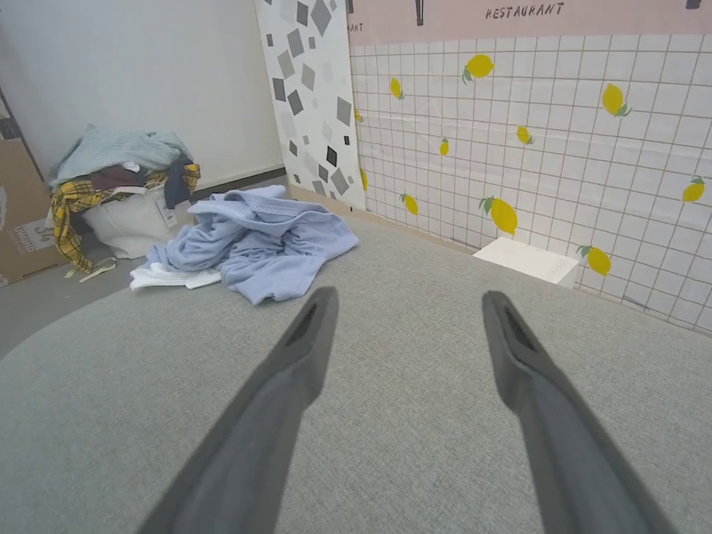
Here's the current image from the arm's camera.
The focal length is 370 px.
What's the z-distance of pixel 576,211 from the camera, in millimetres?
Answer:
797 millimetres
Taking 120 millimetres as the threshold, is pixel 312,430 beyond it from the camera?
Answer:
yes
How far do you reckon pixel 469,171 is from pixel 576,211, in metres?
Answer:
0.302 metres
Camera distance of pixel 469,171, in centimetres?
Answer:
97.9 centimetres
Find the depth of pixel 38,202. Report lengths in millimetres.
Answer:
1329 millimetres
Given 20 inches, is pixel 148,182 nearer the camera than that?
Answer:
no
